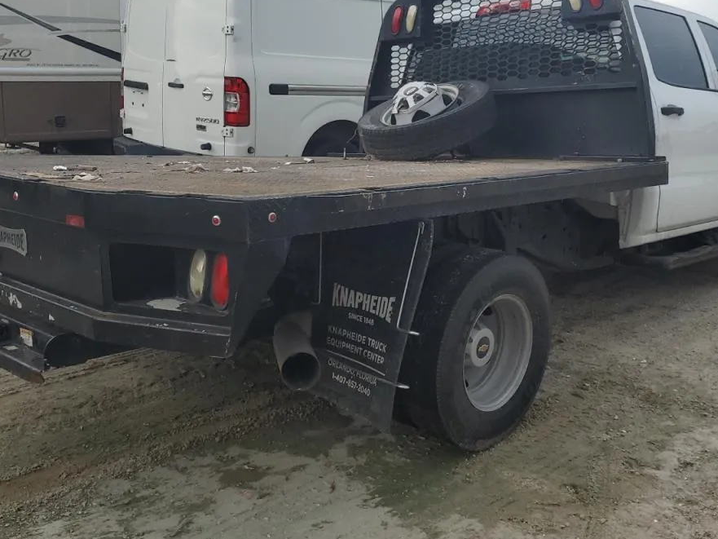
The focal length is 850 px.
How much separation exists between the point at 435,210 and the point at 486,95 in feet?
6.81

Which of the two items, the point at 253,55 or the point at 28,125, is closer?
the point at 253,55

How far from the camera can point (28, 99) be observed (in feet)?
30.2

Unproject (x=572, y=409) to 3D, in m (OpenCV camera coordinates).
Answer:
(1.05, 0.69, 4.14)

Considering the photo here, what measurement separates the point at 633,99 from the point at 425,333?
2265 mm

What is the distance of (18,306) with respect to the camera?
10.9 ft

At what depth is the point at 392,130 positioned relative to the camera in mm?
4814

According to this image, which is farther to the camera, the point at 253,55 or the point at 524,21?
the point at 253,55

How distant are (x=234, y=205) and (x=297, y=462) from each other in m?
1.41

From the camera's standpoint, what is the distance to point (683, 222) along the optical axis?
5269 millimetres

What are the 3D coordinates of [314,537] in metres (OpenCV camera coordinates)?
(-0.15, 0.95, 3.07)

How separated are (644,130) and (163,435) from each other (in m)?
3.04

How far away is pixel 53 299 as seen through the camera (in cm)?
313

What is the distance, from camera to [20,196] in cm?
309

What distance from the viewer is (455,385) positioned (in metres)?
3.42

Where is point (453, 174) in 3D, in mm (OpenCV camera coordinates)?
(414, -417, 3681)

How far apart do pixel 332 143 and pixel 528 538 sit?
538 cm

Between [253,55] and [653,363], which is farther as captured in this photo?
[253,55]

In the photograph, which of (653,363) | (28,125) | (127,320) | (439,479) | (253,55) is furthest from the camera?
(28,125)

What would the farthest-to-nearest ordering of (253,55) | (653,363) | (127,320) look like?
(253,55), (653,363), (127,320)

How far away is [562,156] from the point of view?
5079 mm

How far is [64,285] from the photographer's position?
3103 millimetres

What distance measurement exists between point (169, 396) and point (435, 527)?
5.41 feet
